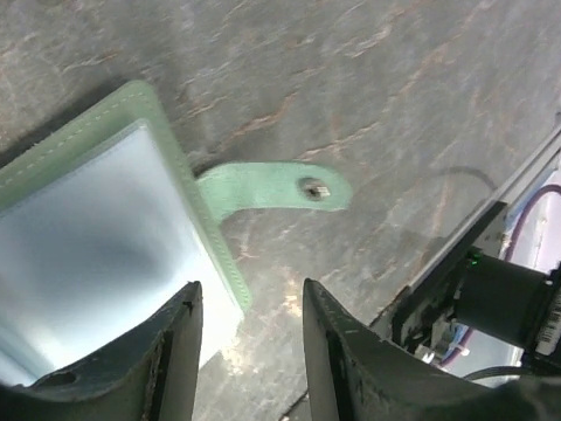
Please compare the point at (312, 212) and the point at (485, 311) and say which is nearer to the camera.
The point at (312, 212).

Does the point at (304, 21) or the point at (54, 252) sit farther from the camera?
The point at (304, 21).

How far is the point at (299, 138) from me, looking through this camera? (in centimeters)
19.9 centimeters.

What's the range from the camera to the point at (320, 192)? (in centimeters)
15.6 centimeters.

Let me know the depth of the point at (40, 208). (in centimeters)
12.0 centimeters.

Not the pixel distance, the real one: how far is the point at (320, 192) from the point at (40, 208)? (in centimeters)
8.6 centimeters.

